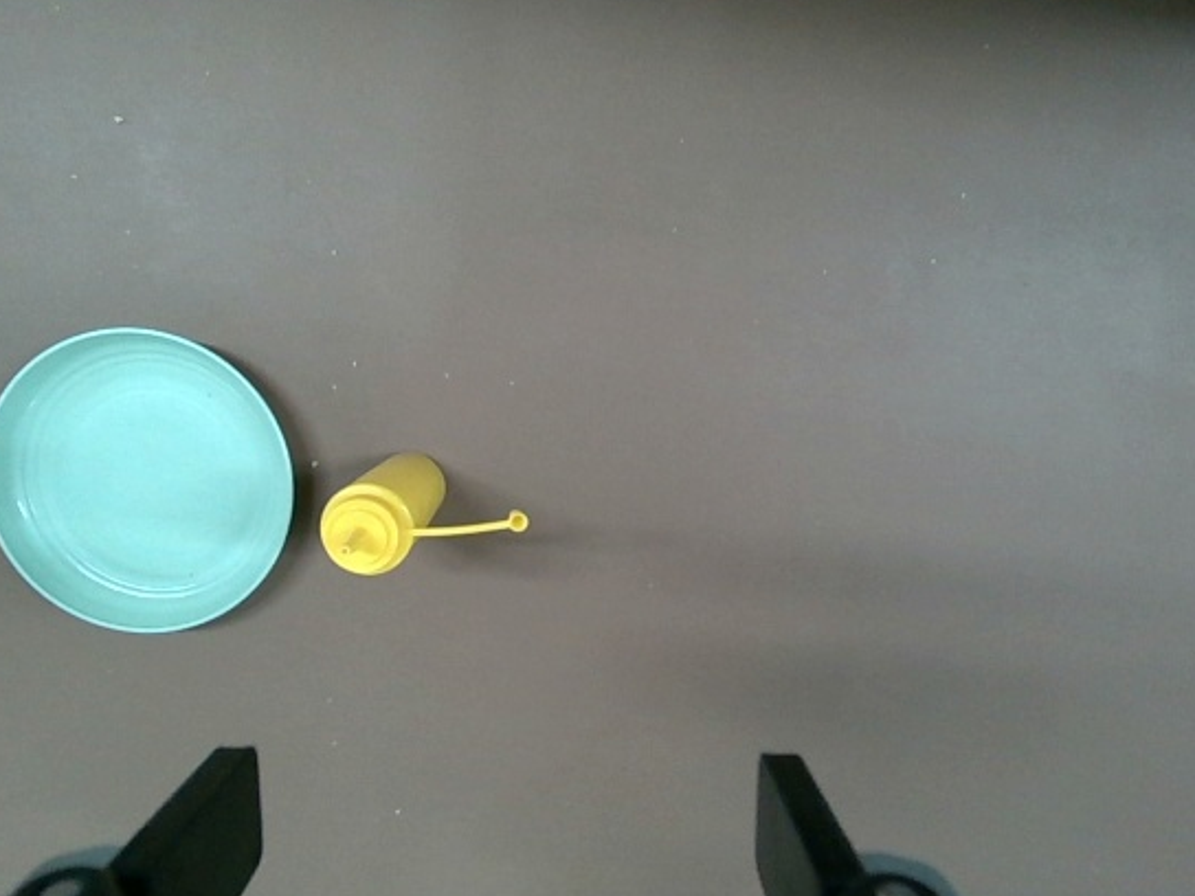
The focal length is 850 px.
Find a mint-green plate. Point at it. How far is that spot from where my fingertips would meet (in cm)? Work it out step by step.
Where the fingertips would meet: pixel (515, 771), depth ≈ 16.4 cm
Mint-green plate: pixel (135, 457), depth ≈ 55.6 cm
Ahead = object depth - fingertip depth = 55.6 - 16.4 = 39.2 cm
Right of the fingertips ≈ -27.6 cm
Down from the fingertips ≈ -6.3 cm
Total distance = √(ahead² + right² + down²) = √(39.2² + (-27.6)² + (-6.3)²) = 48.4 cm
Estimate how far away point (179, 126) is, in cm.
53.1
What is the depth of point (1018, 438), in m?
0.573
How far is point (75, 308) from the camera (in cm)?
54.7
